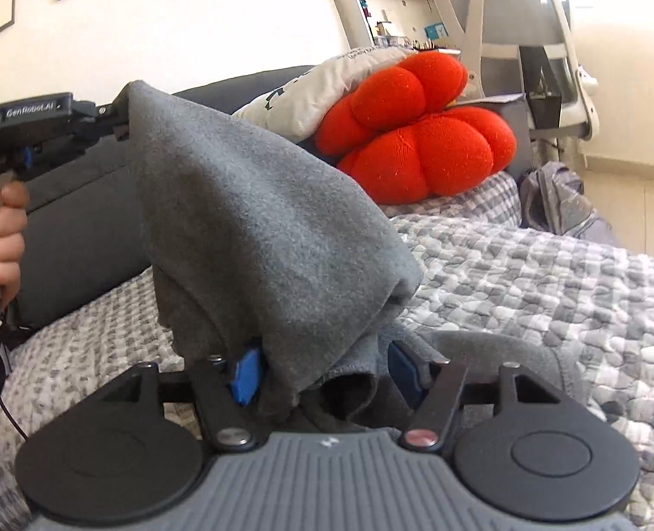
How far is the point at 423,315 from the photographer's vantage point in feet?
0.804

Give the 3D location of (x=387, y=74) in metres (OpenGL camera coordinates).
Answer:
(0.103, 0.329, -0.472)

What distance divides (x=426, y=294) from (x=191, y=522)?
26.0 cm

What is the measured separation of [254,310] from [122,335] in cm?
36.1

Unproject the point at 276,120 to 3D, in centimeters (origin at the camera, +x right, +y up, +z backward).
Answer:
(-9.8, 28.1, -56.9)

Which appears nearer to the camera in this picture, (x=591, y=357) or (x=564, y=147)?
(x=591, y=357)

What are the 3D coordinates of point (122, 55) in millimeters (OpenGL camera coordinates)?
(-654, 670, -694)

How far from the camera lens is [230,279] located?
4.99 inches

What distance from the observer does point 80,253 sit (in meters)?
0.562

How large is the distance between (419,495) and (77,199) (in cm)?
80.7

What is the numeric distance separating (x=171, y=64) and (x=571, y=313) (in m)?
1.160

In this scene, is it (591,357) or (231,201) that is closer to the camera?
(231,201)

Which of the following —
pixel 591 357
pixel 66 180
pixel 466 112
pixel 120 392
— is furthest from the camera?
pixel 66 180

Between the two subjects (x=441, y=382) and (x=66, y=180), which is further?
(x=66, y=180)

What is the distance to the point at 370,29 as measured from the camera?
3.666 feet

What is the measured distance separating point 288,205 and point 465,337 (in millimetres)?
118

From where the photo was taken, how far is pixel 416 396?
8.6 cm

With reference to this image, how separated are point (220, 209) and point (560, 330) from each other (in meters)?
0.229

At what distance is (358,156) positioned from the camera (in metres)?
0.522

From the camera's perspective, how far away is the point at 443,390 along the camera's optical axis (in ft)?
0.239

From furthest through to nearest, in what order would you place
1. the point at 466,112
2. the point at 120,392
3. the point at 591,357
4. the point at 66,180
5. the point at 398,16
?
the point at 398,16 → the point at 66,180 → the point at 466,112 → the point at 591,357 → the point at 120,392

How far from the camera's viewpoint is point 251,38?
36.63 inches

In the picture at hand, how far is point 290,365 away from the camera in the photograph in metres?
0.114
